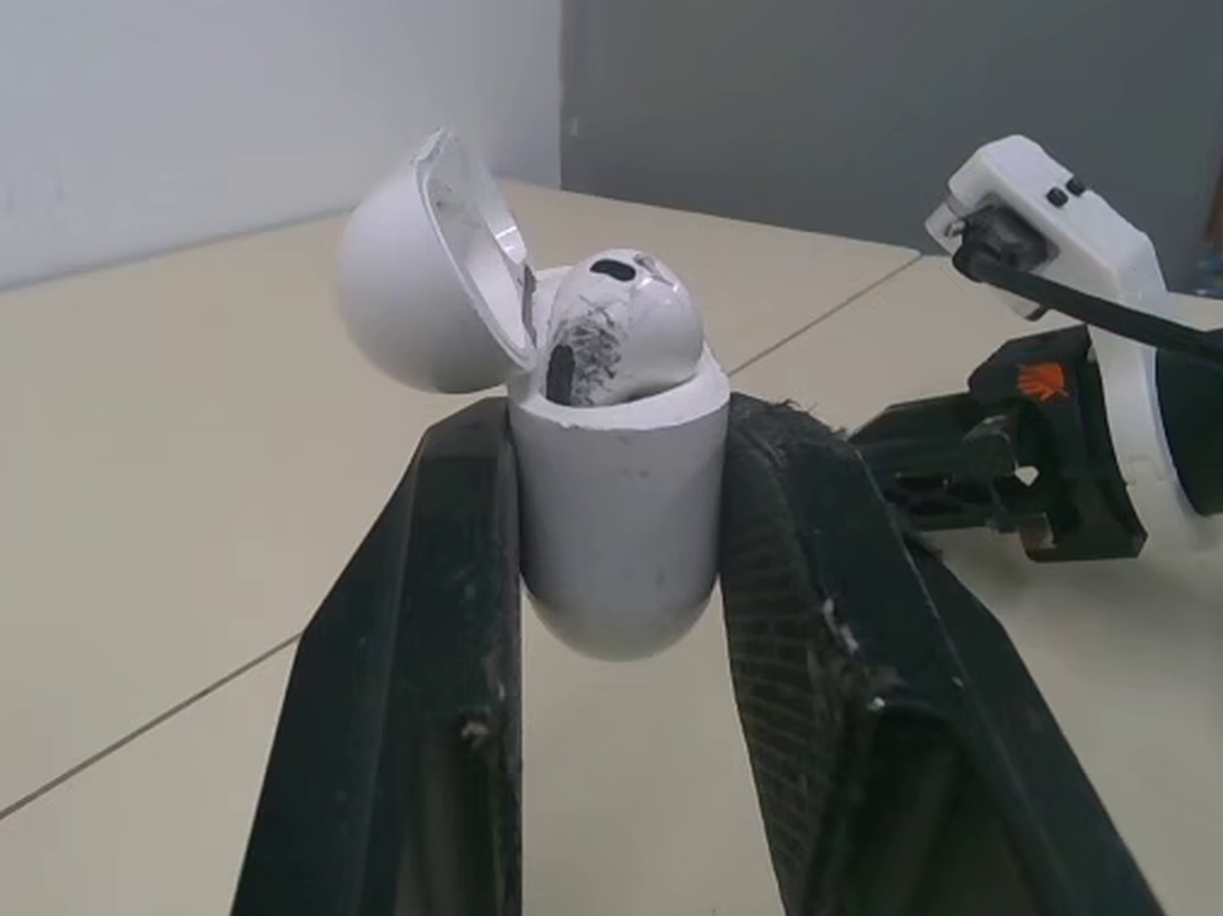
(1) Does the width of the earbud at pixel (624, 329) exceed 3cm?
Solution: no
(2) Where along the depth axis is the earbud at pixel (624, 329), counting from the camera?
Solution: The depth is 8cm.
